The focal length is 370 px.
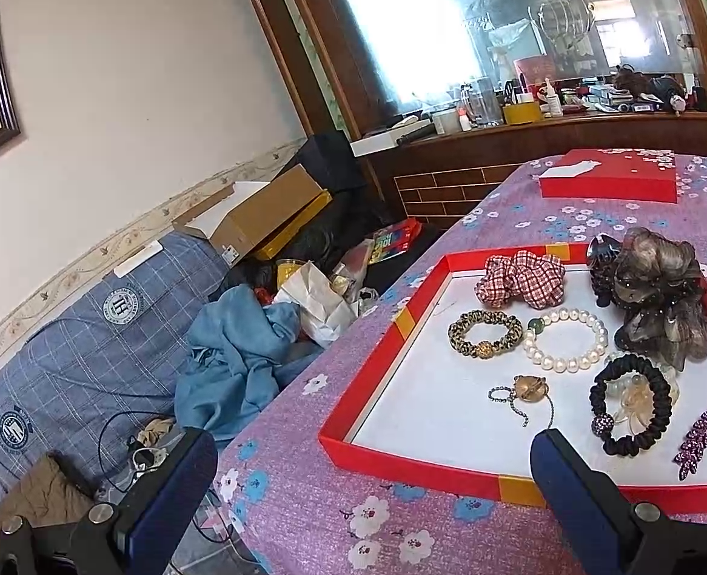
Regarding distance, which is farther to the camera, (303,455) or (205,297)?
(205,297)

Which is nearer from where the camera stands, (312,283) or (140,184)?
(312,283)

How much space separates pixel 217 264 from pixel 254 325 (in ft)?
1.396

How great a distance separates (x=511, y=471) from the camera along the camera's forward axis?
0.174 m

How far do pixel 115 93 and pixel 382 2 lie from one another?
111.0 centimetres

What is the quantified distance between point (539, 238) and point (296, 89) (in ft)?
4.456

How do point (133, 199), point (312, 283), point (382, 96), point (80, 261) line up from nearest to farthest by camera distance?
point (312, 283), point (80, 261), point (133, 199), point (382, 96)

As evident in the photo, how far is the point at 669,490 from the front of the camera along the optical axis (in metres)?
0.101

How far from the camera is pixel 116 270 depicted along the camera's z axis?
3.705ft

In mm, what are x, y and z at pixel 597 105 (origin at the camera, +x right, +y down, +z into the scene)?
(651, -521, 774)

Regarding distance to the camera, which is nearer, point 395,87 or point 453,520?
point 453,520

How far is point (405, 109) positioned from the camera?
4.454ft

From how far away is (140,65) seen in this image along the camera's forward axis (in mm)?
1198

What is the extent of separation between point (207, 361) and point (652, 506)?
1.073 meters

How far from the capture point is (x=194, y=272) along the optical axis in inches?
46.59

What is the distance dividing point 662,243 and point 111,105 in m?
1.688

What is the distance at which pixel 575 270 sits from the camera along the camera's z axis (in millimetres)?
319

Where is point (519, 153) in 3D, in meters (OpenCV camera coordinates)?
(0.453, -0.384, 0.917)

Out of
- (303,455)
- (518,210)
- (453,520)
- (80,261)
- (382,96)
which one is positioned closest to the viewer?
(453,520)

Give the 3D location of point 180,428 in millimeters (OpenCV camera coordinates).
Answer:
(-485, 376, 899)

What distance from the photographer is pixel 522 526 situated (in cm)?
14.2

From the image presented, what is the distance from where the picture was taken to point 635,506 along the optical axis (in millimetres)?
55

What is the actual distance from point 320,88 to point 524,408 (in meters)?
1.583
